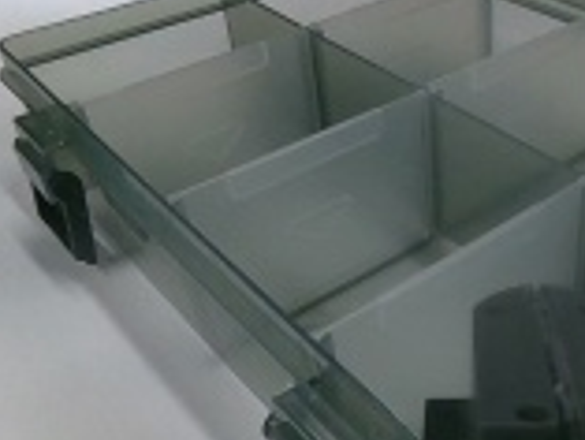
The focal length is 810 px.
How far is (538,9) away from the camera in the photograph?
220mm

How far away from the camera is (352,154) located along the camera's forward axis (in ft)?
0.580

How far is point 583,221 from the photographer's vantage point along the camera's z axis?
14.6 cm

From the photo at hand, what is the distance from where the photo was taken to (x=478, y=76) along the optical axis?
189mm

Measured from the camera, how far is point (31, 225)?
242 millimetres

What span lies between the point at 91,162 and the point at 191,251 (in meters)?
0.051

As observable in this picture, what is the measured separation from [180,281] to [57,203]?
0.175ft

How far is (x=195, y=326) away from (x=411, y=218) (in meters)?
0.055

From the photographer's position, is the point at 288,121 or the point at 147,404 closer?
the point at 147,404

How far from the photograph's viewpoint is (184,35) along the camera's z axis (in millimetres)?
245

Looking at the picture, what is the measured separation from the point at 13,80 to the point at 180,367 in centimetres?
8.8

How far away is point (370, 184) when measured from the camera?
0.597 ft

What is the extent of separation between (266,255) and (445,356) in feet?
0.184

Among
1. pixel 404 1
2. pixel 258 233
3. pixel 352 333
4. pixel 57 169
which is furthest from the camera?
pixel 404 1

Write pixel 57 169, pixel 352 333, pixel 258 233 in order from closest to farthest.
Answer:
pixel 352 333
pixel 258 233
pixel 57 169

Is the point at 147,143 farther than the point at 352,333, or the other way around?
the point at 147,143

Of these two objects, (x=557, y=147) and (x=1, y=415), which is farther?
(x=557, y=147)

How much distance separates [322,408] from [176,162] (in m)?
0.108

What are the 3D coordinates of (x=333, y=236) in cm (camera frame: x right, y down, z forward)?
(1.0, 0.4, 18.2)

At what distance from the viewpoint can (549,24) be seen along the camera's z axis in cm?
21.9

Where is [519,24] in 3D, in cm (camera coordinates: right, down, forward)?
(6.5, -5.6, 22.8)

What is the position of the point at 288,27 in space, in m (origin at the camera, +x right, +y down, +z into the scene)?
(0.000, -0.048, 0.217)

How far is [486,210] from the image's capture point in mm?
178
